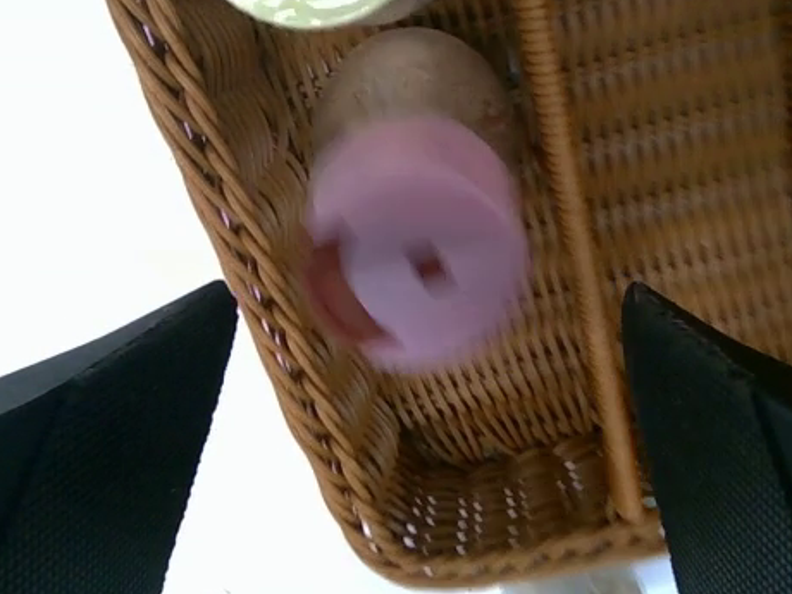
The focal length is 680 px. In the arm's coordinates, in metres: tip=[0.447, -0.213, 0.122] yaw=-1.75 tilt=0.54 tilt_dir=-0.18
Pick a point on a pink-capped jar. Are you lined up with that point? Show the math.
Pink-capped jar: pixel (417, 247)
Where the gripper would land: (423, 290)
Gap right in the image ~ -0.001 m
Gap up in the image ~ 0.014 m
Image right, in the arm's axes = (cos(yaw), sin(yaw)) = (cos(-1.75), sin(-1.75)) = (-0.178, -0.984)
Image up, in the arm's axes = (-sin(yaw), cos(yaw)) = (0.984, -0.178)
Move = gap right * image right + gap up * image up = -0.001 * (-0.178, -0.984) + 0.014 * (0.984, -0.178) = (0.014, -0.002) m
New position = tip + move = (0.447, -0.213) + (0.014, -0.002) = (0.461, -0.215) m
Distance to move = sqrt(0.014**2 + (-0.002)**2) = 0.014 m
Lined up (within 0.02 m)? 0.014 < 0.02, so yes
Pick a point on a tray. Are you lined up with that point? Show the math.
Tray: pixel (675, 54)
Where the gripper would land: (423, 290)
Gap right in the image ~ 0.081 m
Gap up in the image ~ 0.040 m
Image right, in the arm's axes = (cos(yaw), sin(yaw)) = (cos(-1.75), sin(-1.75)) = (-0.178, -0.984)
Image up, in the arm's axes = (-sin(yaw), cos(yaw)) = (0.984, -0.178)
Move = gap right * image right + gap up * image up = 0.081 * (-0.178, -0.984) + 0.040 * (0.984, -0.178) = (0.025, -0.087) m
New position = tip + move = (0.447, -0.213) + (0.025, -0.087) = (0.472, -0.300) m
Distance to move = sqrt(0.025**2 + (-0.087)**2) = 0.091 m
Lined up (within 0.02 m)? 0.091 >= 0.02, so no
